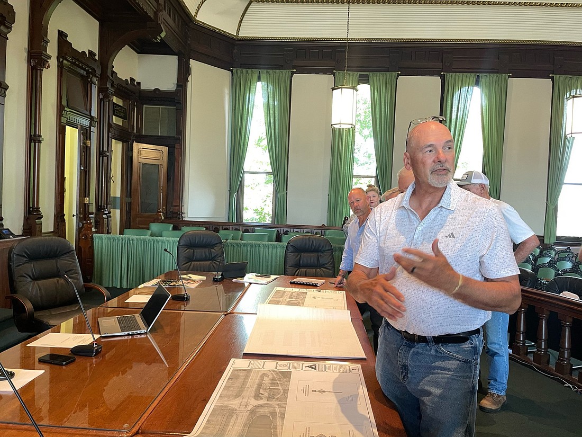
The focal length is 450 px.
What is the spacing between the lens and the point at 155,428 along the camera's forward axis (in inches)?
45.5

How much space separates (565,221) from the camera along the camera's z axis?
9633 mm

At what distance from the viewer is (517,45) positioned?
9.45m

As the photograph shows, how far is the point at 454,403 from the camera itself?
53.0 inches

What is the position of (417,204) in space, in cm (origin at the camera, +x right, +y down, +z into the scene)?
(42, -5, 151)

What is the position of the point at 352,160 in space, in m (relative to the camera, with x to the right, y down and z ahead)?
(1.31, -1.24, 9.65)

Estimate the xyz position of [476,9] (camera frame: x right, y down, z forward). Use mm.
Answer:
(3810, -4294, 9227)

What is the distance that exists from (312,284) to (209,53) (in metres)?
7.43

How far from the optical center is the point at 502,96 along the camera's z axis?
9414 mm

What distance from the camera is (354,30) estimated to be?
31.4 ft

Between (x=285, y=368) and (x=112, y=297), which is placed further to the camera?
(x=112, y=297)

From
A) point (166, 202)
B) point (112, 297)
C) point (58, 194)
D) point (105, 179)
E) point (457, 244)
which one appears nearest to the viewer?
point (457, 244)

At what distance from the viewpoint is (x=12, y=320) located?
12.6 ft

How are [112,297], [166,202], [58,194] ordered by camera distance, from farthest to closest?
[166,202] > [58,194] > [112,297]

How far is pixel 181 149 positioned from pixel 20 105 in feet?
12.6

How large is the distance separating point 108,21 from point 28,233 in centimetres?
373

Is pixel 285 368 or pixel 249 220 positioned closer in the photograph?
pixel 285 368

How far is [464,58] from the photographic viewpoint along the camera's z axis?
9555 millimetres

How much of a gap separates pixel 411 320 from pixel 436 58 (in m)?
9.41

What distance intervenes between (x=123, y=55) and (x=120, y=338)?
7.81 meters

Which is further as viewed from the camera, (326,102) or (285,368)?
(326,102)

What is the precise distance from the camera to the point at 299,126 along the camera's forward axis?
9.82m

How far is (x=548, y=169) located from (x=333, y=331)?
925 centimetres
